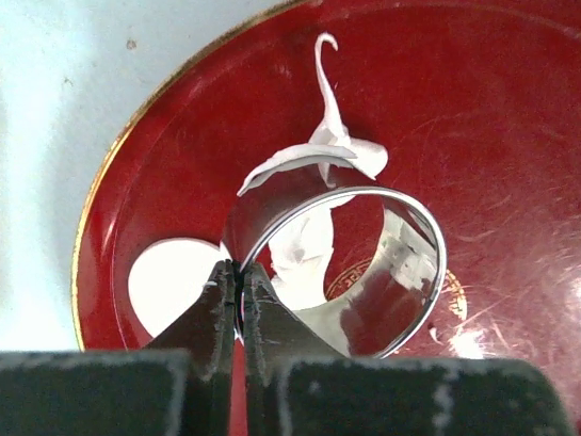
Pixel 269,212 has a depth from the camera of 13.6 cm.
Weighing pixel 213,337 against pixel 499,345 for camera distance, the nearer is pixel 213,337.
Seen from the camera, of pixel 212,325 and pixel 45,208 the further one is pixel 45,208.
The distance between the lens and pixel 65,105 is 19.3 cm.
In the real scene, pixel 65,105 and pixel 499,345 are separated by 23.7 cm, point to point.
